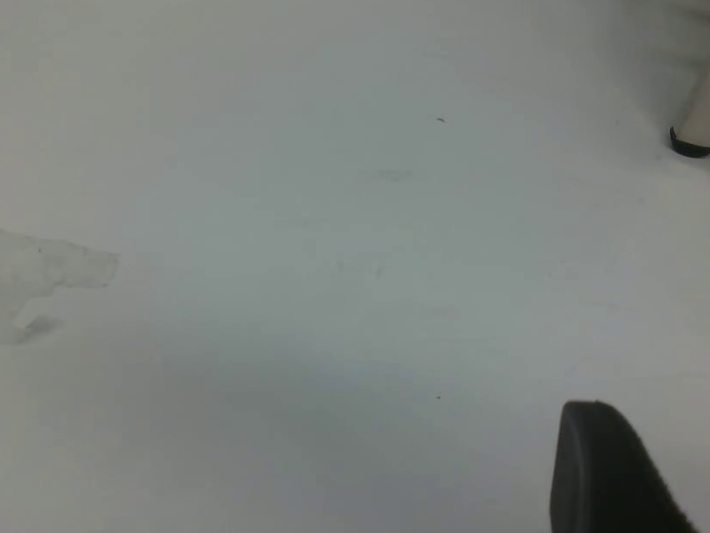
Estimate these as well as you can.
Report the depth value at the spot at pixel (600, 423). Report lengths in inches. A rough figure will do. 4 in
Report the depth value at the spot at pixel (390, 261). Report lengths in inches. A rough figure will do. 13 in
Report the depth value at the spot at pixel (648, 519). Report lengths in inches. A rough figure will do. 3 in
